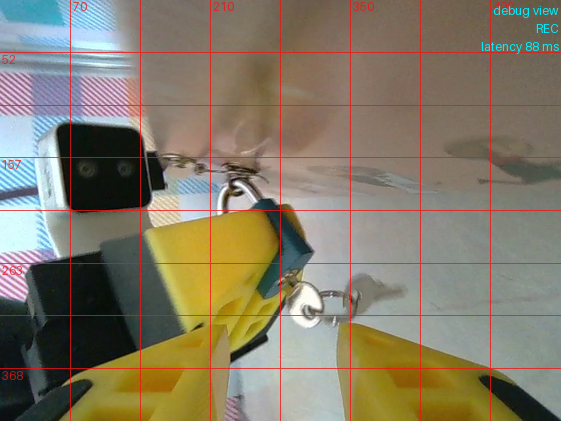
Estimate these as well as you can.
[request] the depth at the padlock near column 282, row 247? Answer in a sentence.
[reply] From the viewpoint of this photo, the padlock near column 282, row 247 is 0.106 meters away.
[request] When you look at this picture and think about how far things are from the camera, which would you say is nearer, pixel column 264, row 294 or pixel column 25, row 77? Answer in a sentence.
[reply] From the camera's viewpoint, the closer of pixel column 264, row 294 and pixel column 25, row 77 is pixel column 264, row 294.
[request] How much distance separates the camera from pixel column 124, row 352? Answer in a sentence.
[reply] The camera sees pixel column 124, row 352 at a depth of 0.132 meters.
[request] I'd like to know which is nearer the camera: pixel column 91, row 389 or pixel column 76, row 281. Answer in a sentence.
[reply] Of pixel column 91, row 389 and pixel column 76, row 281, the shallower in depth is pixel column 91, row 389.
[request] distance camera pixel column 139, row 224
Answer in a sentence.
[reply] From the viewpoint of this photo, pixel column 139, row 224 is 0.171 meters away.
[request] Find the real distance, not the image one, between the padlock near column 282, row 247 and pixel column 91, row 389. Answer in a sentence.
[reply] In the real scene, the padlock near column 282, row 247 and pixel column 91, row 389 are separated by 0.060 meters, point to point.
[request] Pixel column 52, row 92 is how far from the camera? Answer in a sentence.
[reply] Judging by eye, pixel column 52, row 92 is 0.685 meters from the camera.
